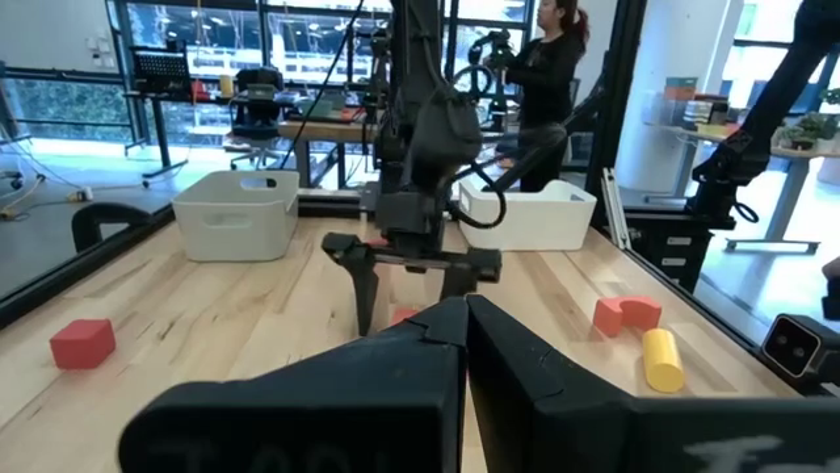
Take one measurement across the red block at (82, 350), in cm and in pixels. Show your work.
True size ≈ 4.1 cm
Edges: (82, 319), (82, 368)
Size in the image = 368 - 319 = 49 px
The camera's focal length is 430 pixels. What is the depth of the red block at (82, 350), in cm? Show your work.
Depth = focal length · true size / size in the image = 430 · 4.1 / 49 = 36.0 cm
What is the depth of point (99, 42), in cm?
397.4
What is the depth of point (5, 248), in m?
2.519
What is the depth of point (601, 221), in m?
0.764
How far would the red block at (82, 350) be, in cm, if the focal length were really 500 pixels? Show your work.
Depth = focal length · true size / size in the image = 500 · 4.1 / 49 = 41.8 cm
